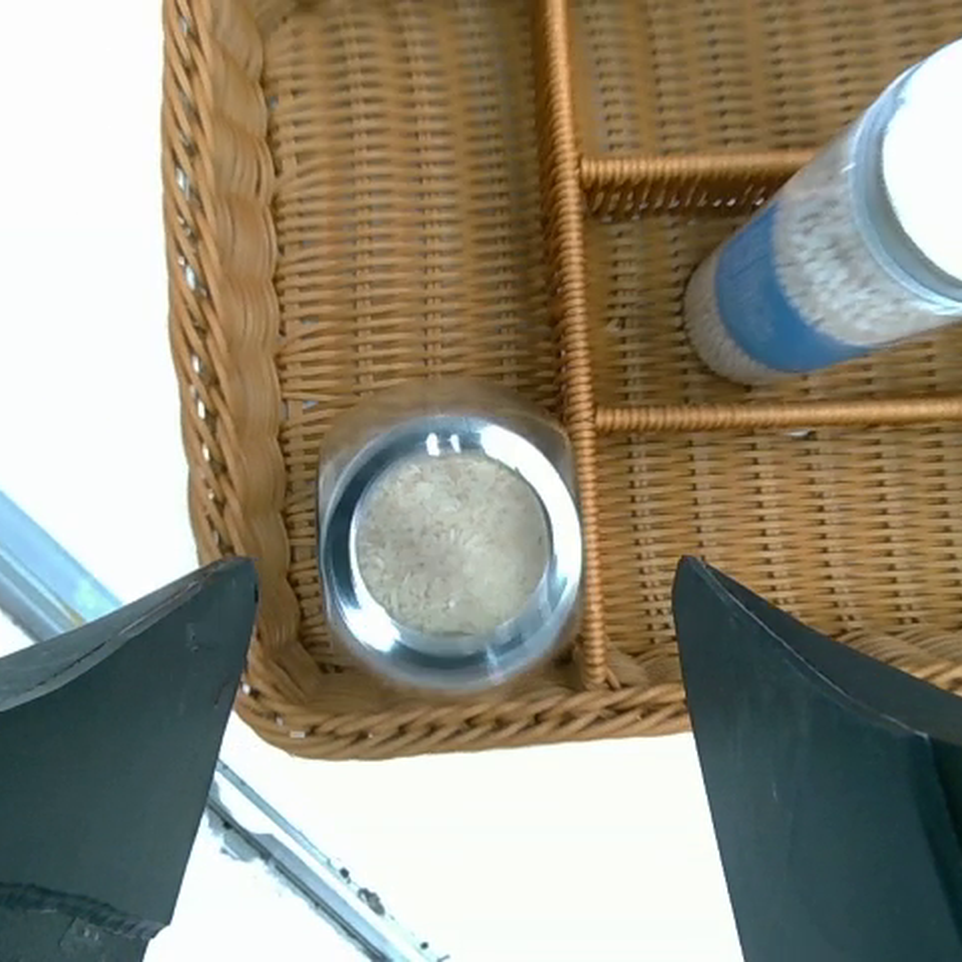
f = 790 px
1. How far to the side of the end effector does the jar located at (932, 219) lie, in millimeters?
100 to the right
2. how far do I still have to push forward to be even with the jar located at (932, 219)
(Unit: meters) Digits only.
0.070
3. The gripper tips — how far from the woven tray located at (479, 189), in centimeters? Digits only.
21.0
